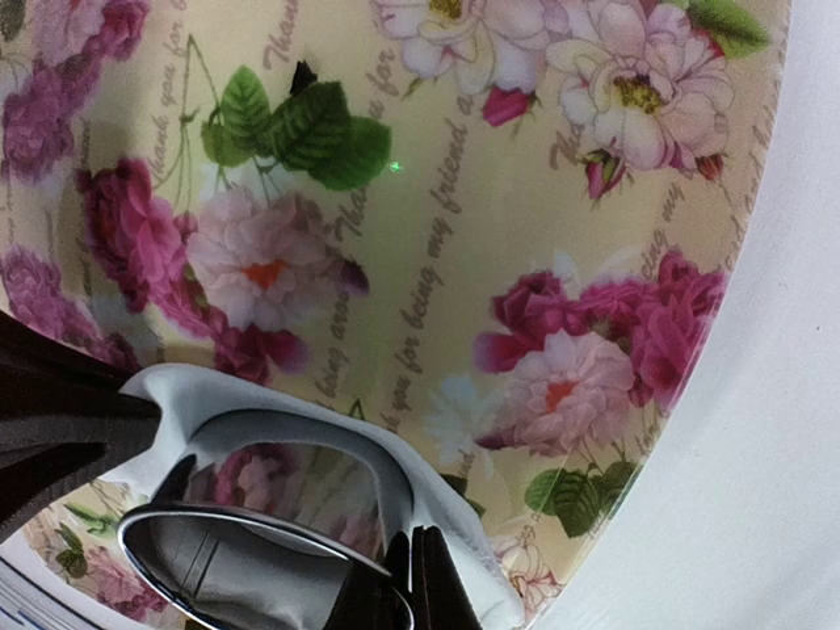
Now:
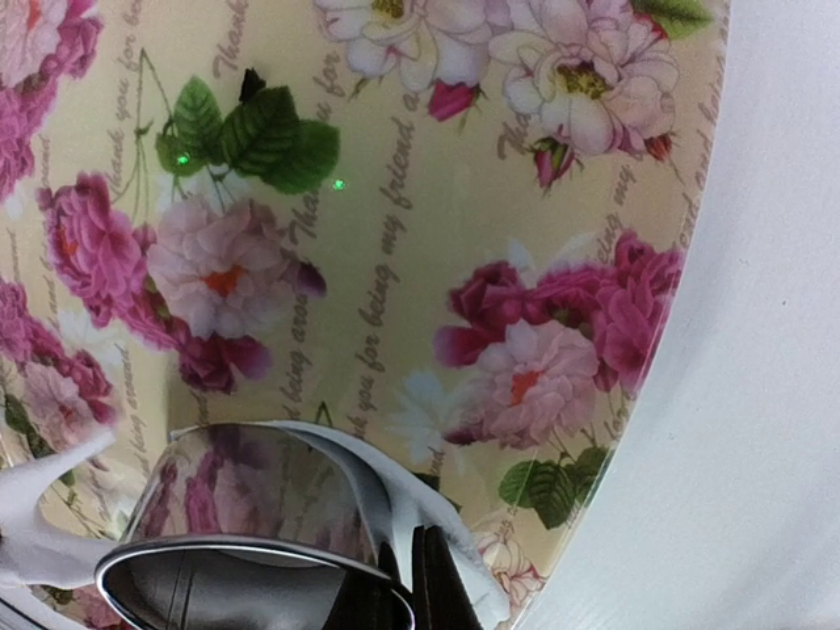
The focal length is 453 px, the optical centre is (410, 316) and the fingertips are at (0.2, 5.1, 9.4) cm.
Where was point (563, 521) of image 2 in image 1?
[586, 531]
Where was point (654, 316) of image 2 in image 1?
[693, 337]
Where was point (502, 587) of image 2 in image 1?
[517, 591]
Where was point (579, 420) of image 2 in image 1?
[610, 433]
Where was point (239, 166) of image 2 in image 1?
[286, 159]
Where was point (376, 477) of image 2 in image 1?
[402, 474]
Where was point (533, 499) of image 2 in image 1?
[557, 507]
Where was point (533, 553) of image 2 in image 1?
[553, 559]
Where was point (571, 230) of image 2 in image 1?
[617, 244]
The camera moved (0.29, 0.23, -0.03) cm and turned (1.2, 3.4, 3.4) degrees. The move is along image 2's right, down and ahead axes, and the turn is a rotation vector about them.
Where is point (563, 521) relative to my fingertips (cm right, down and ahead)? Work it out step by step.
Match in image 1: (586, 531)
Lens distortion: too large to triangulate
Depth by eye ~ 9.6 cm
Right of the camera ~ 3.6 cm
Down from the camera ~ 4.9 cm
Offset = (right, down, depth) - fingertips = (3.6, 4.9, 9.6) - (0.2, 5.1, 9.4) = (3.4, -0.2, 0.2) cm
Between the fingers? maybe
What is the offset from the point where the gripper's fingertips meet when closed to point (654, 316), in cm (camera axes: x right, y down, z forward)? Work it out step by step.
Match in image 1: (693, 337)
Lens distortion: significant, but it mostly cancels in the depth
With the camera's turn undone = (693, 337) rotated by (-1.2, -3.4, -3.4) degrees = (658, 330)
Parallax in y = 330 - 316 = 14 px
Pixels from centre = 330 - 316 = 14 px
Depth = (focal length * move down - pixels from centre * move ahead) / parallax = (453 * 0.23 - 14 * (-0.03)) / 14 = (104.19 - (-0.42)) / 14 = 104.61 / 14 = 7.5 cm
Right of the camera ~ 4.4 cm
Down from the camera ~ 0.0 cm
Offset = (right, down, depth) - fingertips = (4.4, 0.0, 7.5) - (0.2, 5.1, 9.4) = (4.2, -5.1, -1.9) cm
Between the fingers? no
